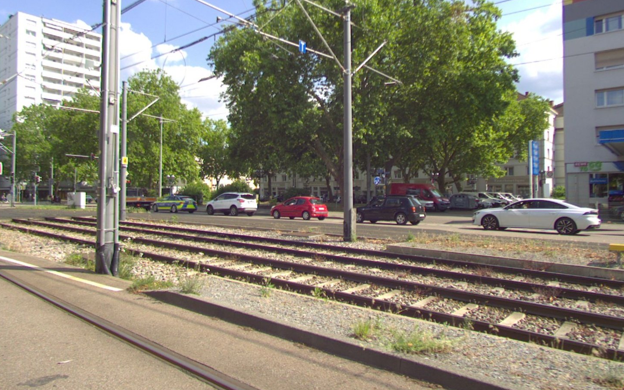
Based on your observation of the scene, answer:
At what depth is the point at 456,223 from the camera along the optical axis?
83.8 feet

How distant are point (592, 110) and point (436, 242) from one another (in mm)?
29307

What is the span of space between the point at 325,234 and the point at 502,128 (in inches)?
1776

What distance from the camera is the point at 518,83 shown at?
144 feet

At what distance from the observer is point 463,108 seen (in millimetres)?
38051

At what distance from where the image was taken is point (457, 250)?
11427 millimetres

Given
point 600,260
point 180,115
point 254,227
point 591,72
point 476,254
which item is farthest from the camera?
point 180,115

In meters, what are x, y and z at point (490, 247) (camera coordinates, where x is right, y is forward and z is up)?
(4.59, 11.46, -1.32)

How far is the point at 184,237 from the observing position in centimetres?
1450

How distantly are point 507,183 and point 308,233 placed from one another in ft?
234

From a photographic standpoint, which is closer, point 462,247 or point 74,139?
point 462,247

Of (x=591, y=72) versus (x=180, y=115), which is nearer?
(x=591, y=72)

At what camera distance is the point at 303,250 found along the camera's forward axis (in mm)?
12839

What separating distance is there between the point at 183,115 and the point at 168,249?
67.7 meters

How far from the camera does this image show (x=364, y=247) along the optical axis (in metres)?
13.2

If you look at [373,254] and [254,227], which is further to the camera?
[254,227]

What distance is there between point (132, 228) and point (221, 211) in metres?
11.4

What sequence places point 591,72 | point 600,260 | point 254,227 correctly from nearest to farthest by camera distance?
point 600,260 < point 254,227 < point 591,72

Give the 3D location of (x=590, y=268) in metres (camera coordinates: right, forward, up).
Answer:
(5.72, 9.30, -1.47)

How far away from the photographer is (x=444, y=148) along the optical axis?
6483cm

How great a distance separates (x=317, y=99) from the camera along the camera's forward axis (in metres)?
39.9

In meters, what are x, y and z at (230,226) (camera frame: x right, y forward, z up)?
(-3.73, 19.48, -1.39)

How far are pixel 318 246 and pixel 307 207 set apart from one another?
42.4ft
